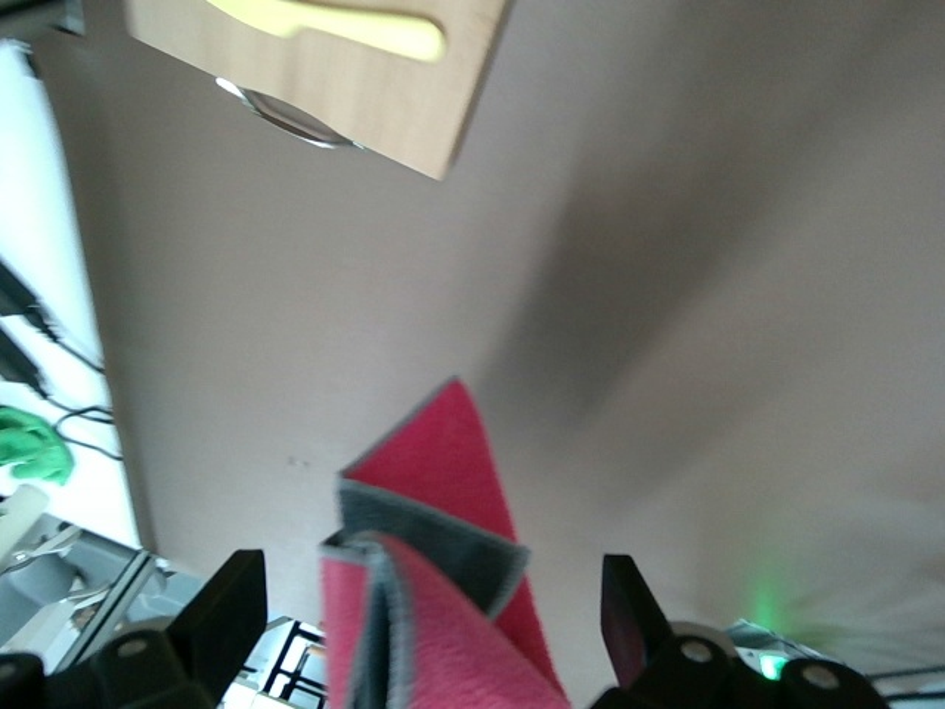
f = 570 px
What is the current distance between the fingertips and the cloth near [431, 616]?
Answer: I estimate 1.4 cm.
